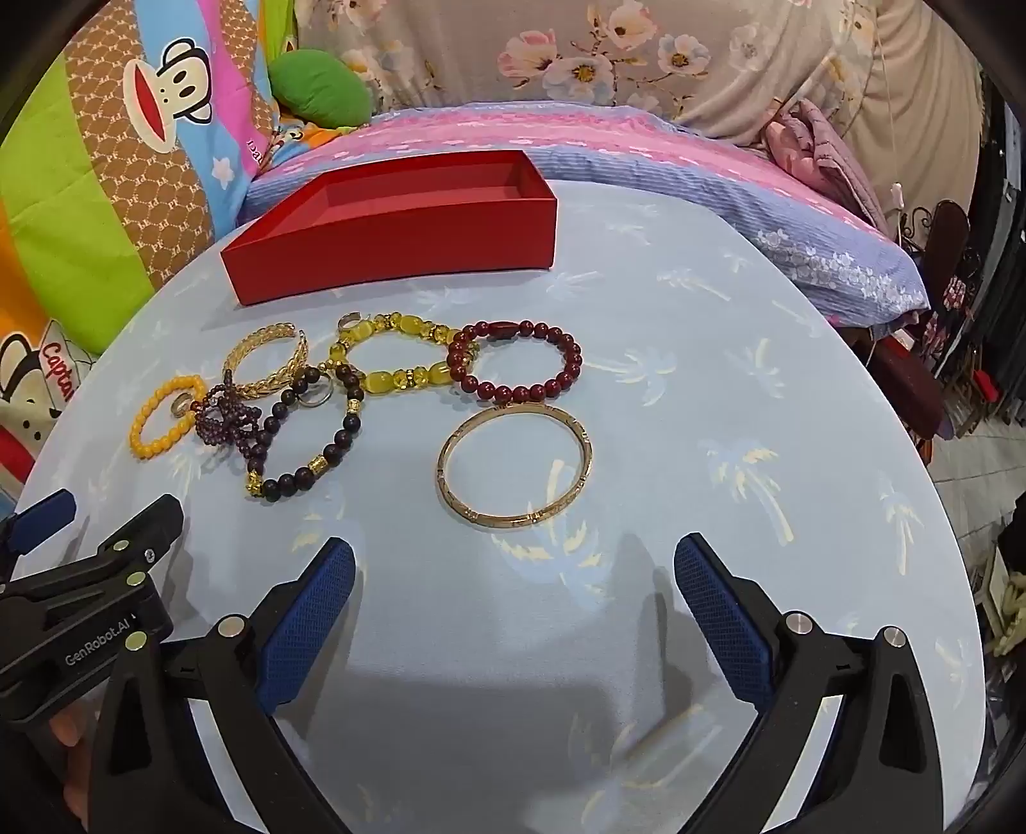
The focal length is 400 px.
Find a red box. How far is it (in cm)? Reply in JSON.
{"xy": [472, 210], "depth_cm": 21.7}
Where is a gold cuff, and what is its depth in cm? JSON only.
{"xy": [504, 522], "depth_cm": 13.8}
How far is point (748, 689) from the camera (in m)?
0.060
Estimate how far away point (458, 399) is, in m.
0.179
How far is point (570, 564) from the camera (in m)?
0.128
